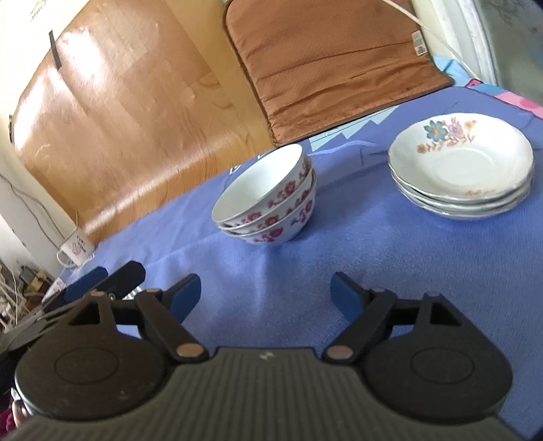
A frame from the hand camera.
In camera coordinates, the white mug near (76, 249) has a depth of five hundred fifty-seven millimetres.
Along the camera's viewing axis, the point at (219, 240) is two hundred sixty-eight millimetres out.
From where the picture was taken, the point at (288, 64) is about four hundred one millimetres away.
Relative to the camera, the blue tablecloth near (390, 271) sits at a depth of one hundred thirty-seven millimetres.
